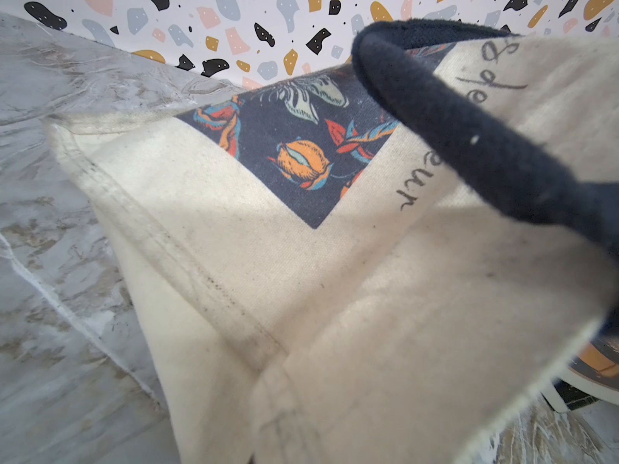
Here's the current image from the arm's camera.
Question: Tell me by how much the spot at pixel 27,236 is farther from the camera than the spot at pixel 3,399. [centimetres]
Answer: 5.7

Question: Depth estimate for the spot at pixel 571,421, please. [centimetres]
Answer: 30.8

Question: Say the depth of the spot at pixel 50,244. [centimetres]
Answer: 20.5

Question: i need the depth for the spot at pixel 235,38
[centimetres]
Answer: 46.5

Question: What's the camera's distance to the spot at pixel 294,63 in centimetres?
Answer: 51.2

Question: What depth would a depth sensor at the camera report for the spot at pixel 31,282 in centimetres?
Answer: 18.4

